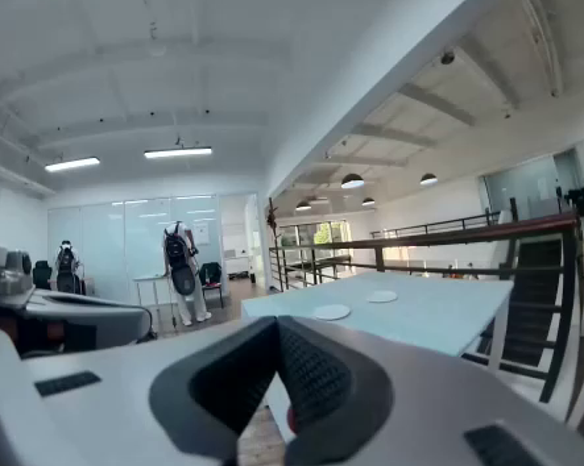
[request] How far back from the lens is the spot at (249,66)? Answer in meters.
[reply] 2.42 m
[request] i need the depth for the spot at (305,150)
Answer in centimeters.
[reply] 248 cm
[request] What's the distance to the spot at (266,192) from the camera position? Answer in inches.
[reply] 177 in
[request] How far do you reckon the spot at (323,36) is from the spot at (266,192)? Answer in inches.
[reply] 129 in
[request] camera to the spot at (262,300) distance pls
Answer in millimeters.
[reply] 1121 mm
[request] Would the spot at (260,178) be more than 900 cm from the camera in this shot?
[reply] No
